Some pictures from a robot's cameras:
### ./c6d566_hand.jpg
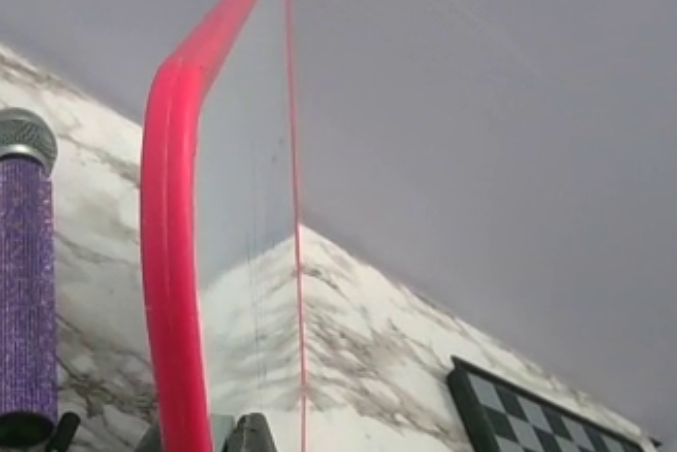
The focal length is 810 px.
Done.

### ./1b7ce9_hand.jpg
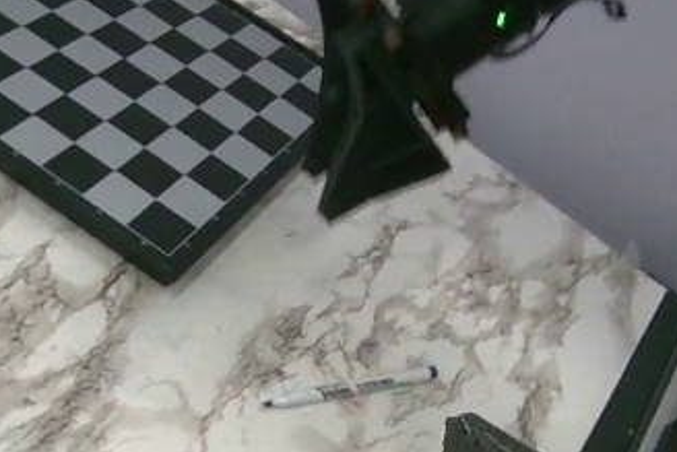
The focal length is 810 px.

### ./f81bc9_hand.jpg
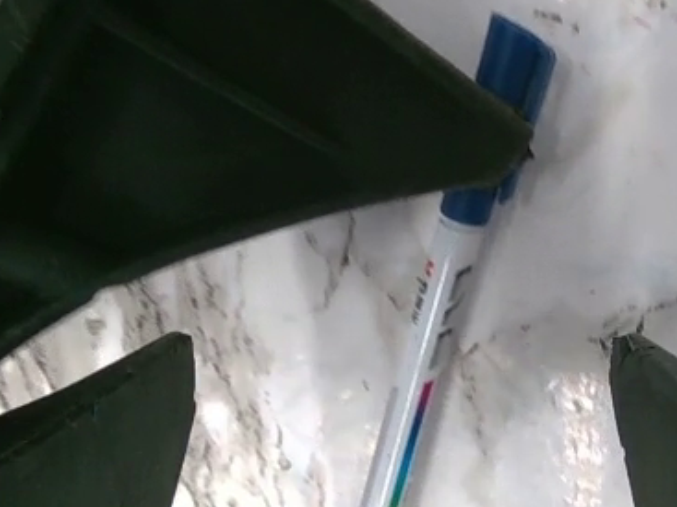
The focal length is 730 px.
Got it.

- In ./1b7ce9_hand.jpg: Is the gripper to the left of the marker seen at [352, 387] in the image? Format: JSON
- {"result": true}
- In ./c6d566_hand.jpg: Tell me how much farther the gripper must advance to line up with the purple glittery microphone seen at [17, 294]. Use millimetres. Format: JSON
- {"result_mm": 204}
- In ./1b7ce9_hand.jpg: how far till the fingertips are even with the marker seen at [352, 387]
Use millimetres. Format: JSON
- {"result_mm": 233}
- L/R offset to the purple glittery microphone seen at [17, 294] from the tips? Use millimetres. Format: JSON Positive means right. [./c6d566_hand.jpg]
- {"right_mm": -113}
